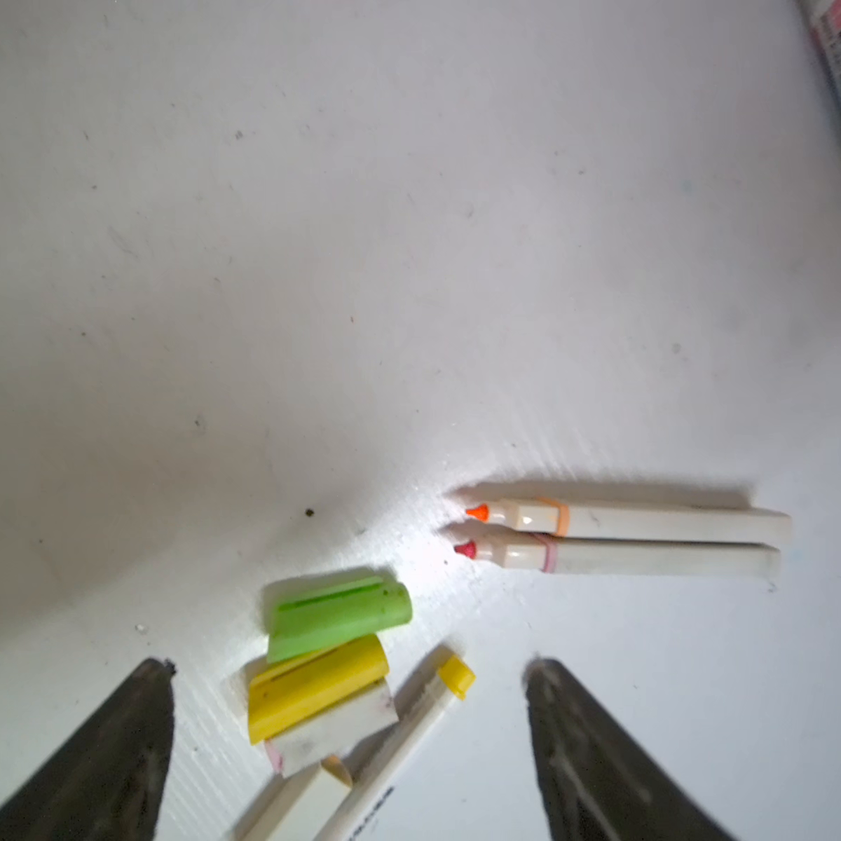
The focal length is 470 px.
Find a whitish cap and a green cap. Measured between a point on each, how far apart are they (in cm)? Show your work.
Whitish cap: at (331, 730), depth ≈ 13.5 cm
Green cap: at (338, 611), depth ≈ 13.1 cm
Offset across the image ≈ 3.4 cm
Depth offset = 13.5 - 13.1 = 0.4 cm
Straight-line distance = √(offset across the image² + depth offset²) = √(3.4² + 0.4²) = 3.4 cm
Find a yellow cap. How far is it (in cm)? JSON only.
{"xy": [314, 688], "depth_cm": 13.1}
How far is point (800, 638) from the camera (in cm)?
18.5
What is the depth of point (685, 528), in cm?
15.1
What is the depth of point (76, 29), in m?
0.109
